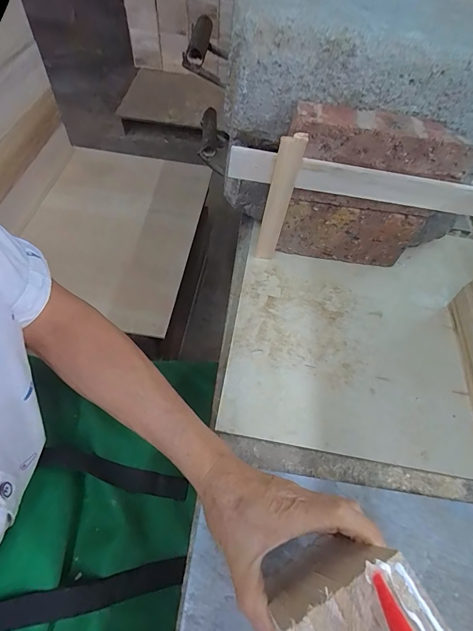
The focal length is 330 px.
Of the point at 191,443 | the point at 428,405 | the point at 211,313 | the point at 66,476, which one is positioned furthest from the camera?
the point at 211,313

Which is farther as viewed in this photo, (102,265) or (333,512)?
(102,265)

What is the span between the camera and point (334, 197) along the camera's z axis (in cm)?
42.3

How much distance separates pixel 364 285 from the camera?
1.640ft

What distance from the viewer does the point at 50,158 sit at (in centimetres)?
85.8

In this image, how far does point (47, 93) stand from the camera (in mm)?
816

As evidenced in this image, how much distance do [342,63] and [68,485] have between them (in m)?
0.507

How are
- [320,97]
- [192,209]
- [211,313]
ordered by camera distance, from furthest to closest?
[211,313] > [192,209] > [320,97]

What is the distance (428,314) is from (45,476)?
1.680ft

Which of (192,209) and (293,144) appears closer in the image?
(293,144)

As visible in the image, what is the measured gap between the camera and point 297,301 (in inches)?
18.67

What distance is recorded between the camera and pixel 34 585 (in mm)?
296

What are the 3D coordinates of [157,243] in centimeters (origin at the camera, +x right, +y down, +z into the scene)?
(-19.8, -18.1, 83.7)

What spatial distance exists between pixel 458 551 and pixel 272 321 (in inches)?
12.07

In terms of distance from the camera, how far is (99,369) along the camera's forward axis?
31.6cm

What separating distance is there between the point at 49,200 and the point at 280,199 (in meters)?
0.719

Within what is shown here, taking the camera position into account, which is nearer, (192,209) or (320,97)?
(320,97)

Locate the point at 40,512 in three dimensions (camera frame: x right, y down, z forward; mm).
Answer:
(-183, 184, 312)

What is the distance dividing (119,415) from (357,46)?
17.02 inches

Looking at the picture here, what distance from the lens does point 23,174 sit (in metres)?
0.798

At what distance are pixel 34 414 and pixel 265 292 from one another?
31.0cm

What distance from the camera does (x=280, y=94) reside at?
363 mm

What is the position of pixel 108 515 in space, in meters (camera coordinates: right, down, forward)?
(-0.138, 0.216, 0.361)
